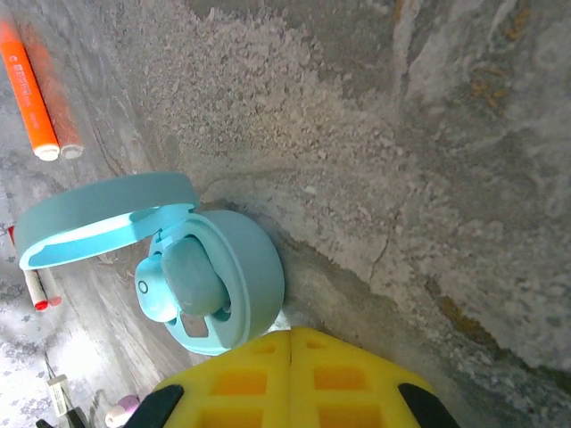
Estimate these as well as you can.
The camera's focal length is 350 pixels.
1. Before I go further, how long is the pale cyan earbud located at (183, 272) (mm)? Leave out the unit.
20
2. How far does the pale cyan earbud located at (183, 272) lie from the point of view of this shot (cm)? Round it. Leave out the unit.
9
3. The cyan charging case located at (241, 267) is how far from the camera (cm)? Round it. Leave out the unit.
8
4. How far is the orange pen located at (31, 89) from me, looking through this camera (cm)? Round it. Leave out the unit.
25
